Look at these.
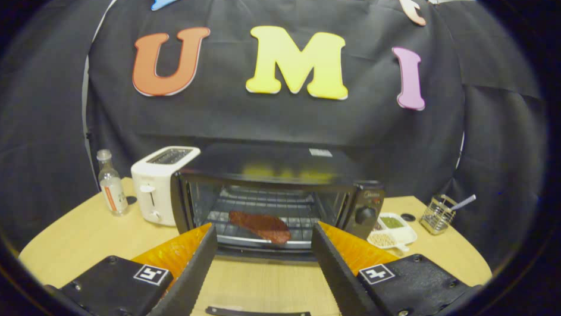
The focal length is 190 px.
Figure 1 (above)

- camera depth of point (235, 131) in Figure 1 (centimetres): 59.4
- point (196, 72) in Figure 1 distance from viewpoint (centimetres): 53.5
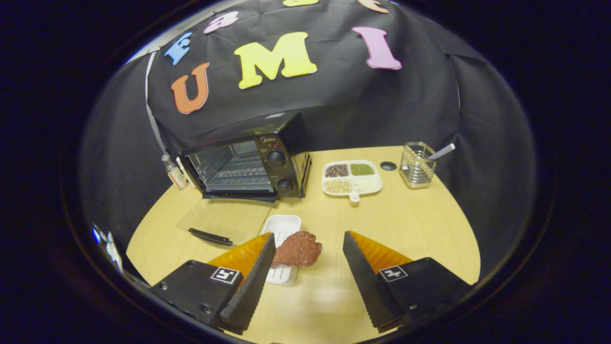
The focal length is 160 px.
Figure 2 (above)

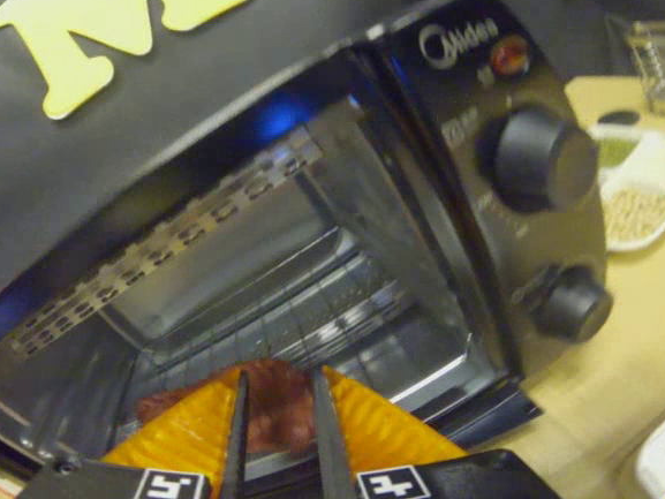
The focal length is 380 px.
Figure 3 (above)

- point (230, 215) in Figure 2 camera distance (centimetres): 36.7
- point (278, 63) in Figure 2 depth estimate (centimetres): 44.8
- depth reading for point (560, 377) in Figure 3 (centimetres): 16.8
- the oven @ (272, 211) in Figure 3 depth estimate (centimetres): 32.0
